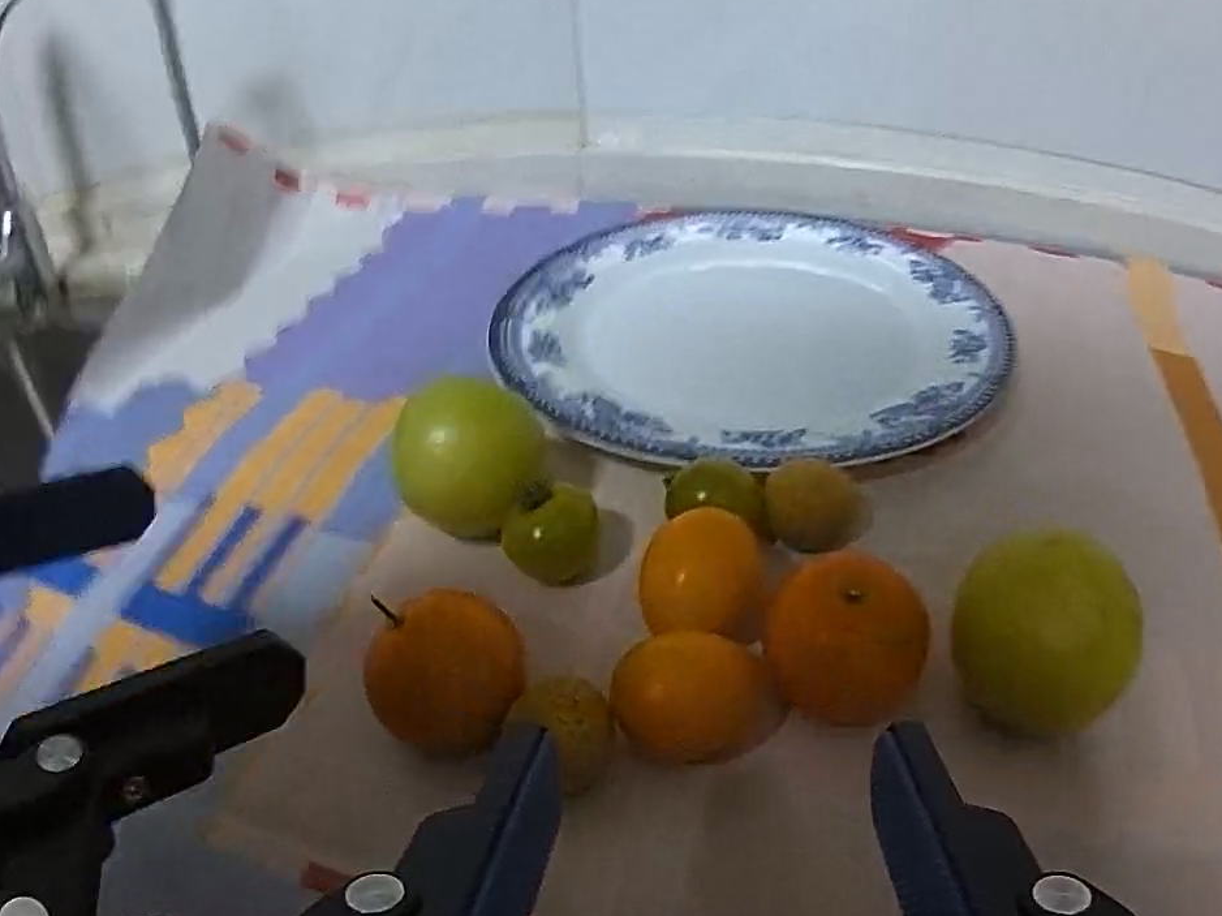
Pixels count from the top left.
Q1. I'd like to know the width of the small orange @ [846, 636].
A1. That'd be about 1.5 inches.

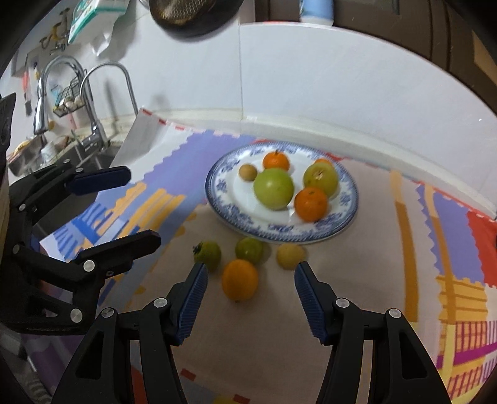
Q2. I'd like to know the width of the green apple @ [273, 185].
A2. That'd be about 1.9 inches.

